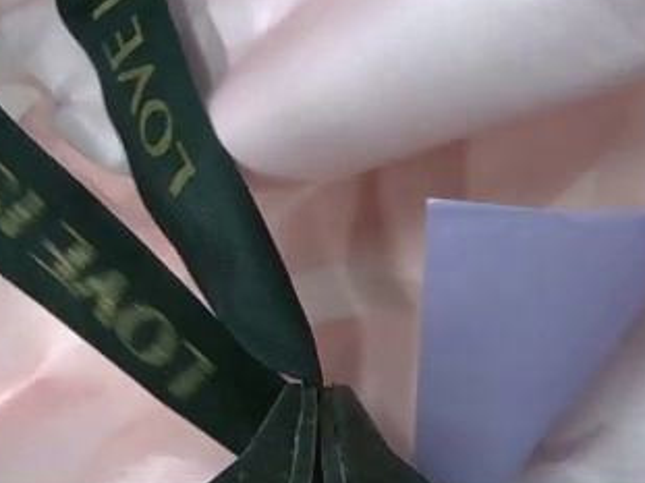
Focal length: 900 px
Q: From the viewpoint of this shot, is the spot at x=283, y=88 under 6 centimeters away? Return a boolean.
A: False
